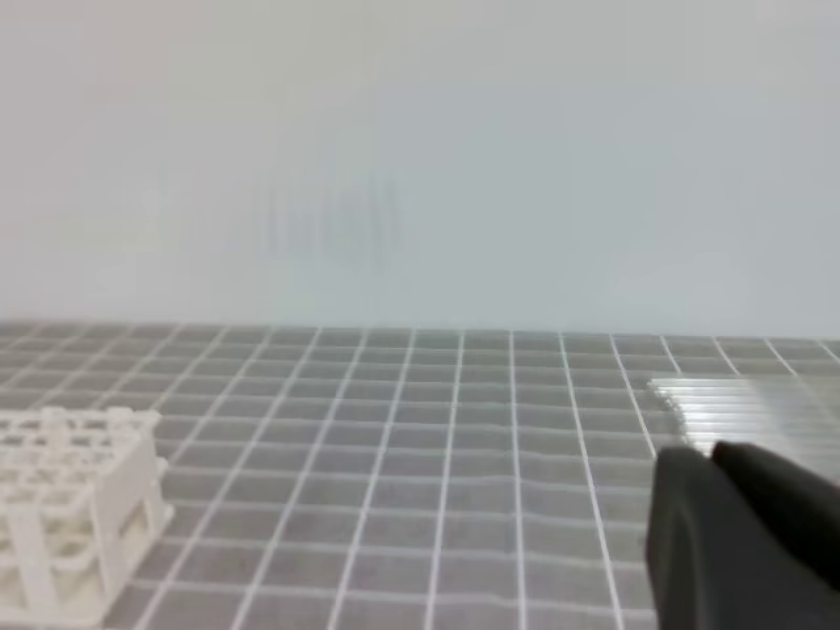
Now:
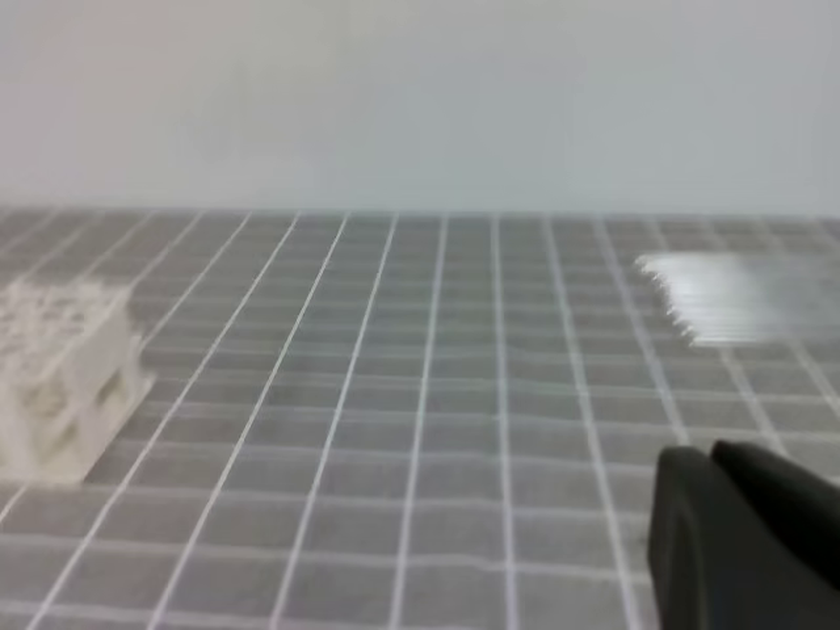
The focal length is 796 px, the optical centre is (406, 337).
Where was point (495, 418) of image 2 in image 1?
[511, 554]
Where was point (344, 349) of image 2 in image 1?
[362, 473]
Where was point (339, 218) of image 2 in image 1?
[359, 333]
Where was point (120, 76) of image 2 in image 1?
[153, 201]
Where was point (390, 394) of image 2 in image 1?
[407, 525]
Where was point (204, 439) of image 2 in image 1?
[222, 573]
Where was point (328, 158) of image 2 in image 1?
[349, 277]
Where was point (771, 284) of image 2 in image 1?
[784, 410]
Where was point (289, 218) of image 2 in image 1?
[311, 333]
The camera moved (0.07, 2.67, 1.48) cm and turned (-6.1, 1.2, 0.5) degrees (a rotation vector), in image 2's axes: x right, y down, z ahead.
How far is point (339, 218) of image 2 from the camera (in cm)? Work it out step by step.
In image 1: (359, 333)
Lens distortion: small
Corrected for the turn = (359, 333) rotated by (6.1, -1.2, -0.5) degrees = (341, 248)
Parallax in y = 248 - 218 = 30 px
Pixels from centre = 248 - 337 = -89 px
Depth = (focal length * move down - pixels from centre * move ahead) / parallax = (796 * 2.67 - (-89) * 1.48) / 30 = (2125.32 - (-131.72)) / 30 = 2257.04 / 30 = 75.2 cm
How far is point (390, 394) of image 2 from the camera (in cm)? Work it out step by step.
In image 1: (407, 525)
Lens distortion: small
Corrected for the turn = (407, 525) rotated by (6.1, -1.2, -0.5) degrees = (392, 437)
Parallax in y = 437 - 394 = 43 px
Pixels from centre = 437 - 337 = 100 px
Depth = (focal length * move down - pixels from centre * move ahead) / parallax = (796 * 2.67 - 100 * 1.48) / 43 = (2125.32 - 148) / 43 = 1977.32 / 43 = 46.0 cm
